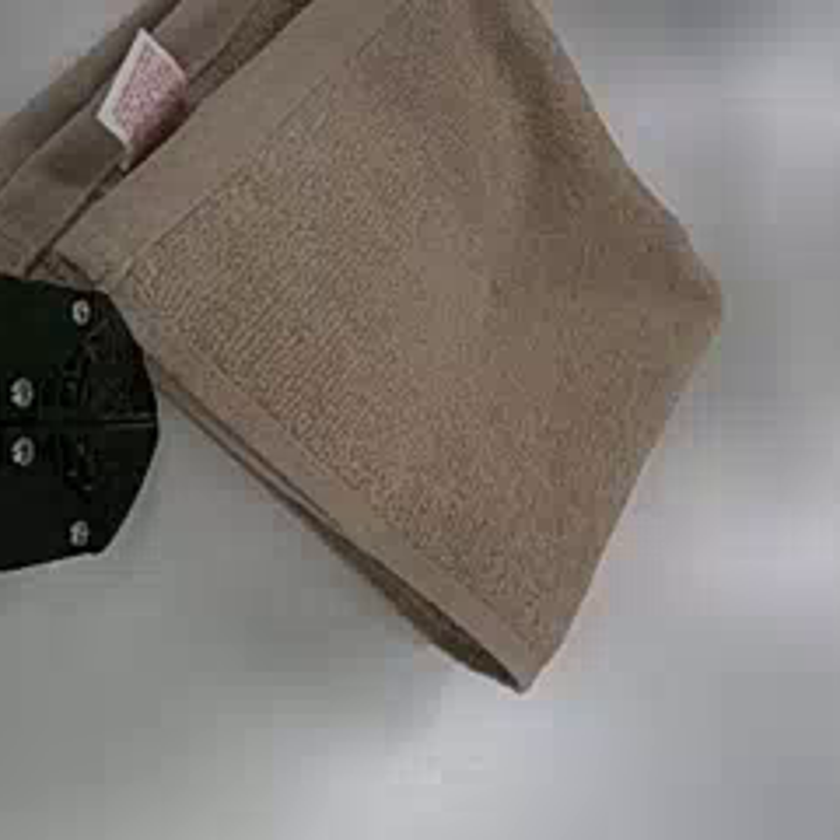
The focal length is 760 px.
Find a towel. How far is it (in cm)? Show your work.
Location: (446, 299)
Edges: (196, 75), (645, 456)
Apparent size = √((645 - 196)² + (456 - 75)²) = 589 px
Actual size ≈ 21.1 cm
Distance = focal length · actual size / apparent size = 760 · 21.1 / 589 = 27.2 cm
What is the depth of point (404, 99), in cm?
24.8
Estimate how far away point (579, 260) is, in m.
0.30
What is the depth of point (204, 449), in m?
0.22
